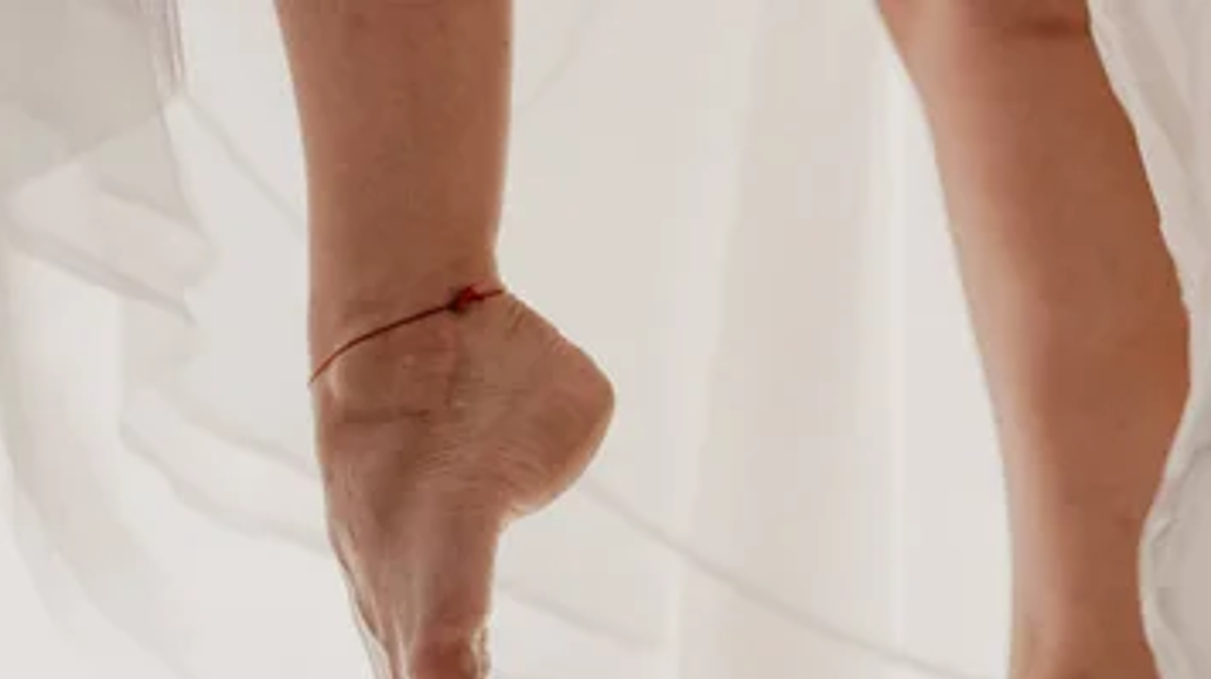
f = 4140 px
front-most of the point at <363, 284>, the point at <8, 363>: The point at <363, 284>
front-most of the point at <475, 520>, the point at <1069, 308>: The point at <475, 520>
depth of the red string anklet: 1.6 metres
dist the red string anklet at <404, 322> to the point at <475, 520>: 0.1 metres
Distance (the point at <8, 363>, the point at <1069, 308>): 0.5 metres
